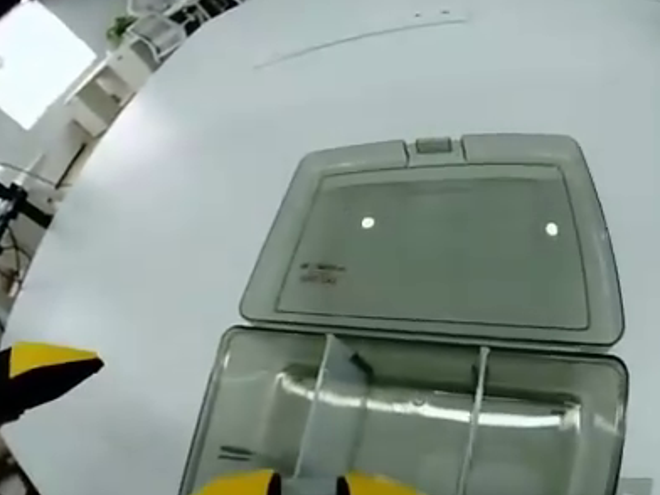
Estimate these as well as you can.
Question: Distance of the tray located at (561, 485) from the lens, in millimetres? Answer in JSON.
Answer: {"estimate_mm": 96}

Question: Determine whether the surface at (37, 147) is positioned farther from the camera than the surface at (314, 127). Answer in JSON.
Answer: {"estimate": true}

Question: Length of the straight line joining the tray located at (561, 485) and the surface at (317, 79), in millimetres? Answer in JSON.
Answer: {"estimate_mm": 379}

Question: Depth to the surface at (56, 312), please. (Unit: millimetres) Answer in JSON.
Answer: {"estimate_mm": 349}

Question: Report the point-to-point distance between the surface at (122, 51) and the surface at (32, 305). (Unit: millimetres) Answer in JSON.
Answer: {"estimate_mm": 3600}

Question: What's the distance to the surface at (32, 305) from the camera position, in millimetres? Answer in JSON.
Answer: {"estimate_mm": 406}

